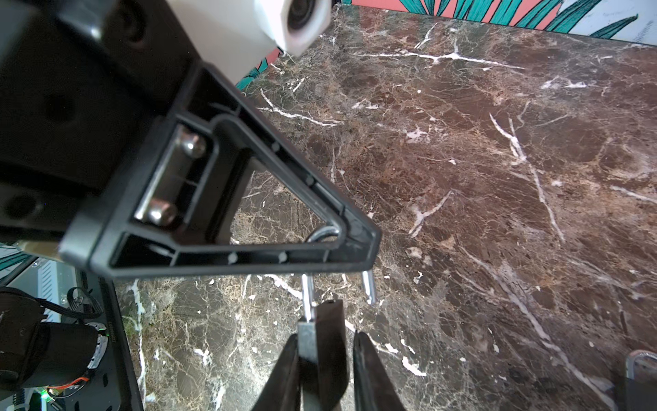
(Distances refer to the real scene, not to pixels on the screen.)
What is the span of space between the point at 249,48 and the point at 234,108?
0.157 feet

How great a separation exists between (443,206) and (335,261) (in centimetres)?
23.2

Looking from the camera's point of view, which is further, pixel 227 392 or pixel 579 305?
pixel 227 392

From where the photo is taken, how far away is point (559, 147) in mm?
258

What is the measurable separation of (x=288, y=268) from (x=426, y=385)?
0.203 meters

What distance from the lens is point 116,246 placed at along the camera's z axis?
0.060 m

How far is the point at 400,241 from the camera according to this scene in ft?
0.860

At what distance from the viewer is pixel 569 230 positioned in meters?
0.220

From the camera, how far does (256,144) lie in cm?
7.4

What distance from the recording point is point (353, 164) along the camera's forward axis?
331mm

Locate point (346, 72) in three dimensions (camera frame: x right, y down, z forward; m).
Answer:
(0.039, -0.249, 0.434)

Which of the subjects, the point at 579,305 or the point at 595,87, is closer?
the point at 579,305

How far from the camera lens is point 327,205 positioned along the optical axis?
0.261 ft

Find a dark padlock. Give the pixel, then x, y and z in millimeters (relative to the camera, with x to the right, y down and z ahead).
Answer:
(322,341), at (-1, 42, 81)

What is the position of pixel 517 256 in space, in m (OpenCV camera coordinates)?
(0.187, 0.039, 0.223)

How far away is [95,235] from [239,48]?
8.7 centimetres

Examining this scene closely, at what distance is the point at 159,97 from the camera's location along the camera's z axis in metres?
0.064
